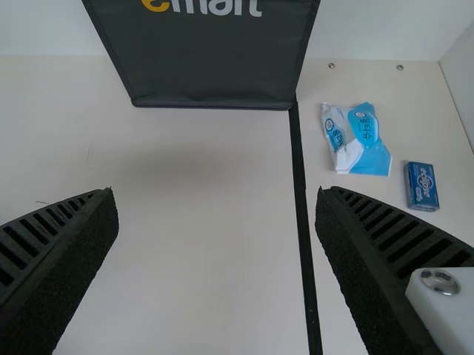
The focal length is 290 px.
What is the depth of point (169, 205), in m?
0.453
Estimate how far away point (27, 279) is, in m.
0.068
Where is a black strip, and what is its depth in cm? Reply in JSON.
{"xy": [315, 342], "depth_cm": 37.7}
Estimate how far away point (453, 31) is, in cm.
54.1
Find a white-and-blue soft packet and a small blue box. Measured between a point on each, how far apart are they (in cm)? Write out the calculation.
White-and-blue soft packet: pixel (359, 151), depth ~ 44.5 cm
Small blue box: pixel (420, 183), depth ~ 45.8 cm
Offset in the image plane ~ 11.4 cm
Depth offset = 45.8 - 44.5 = 1.3 cm
Straight-line distance = sqrt(offset in the image plane**2 + depth offset**2) = sqrt(11.4**2 + 1.3**2) = 11.5 cm
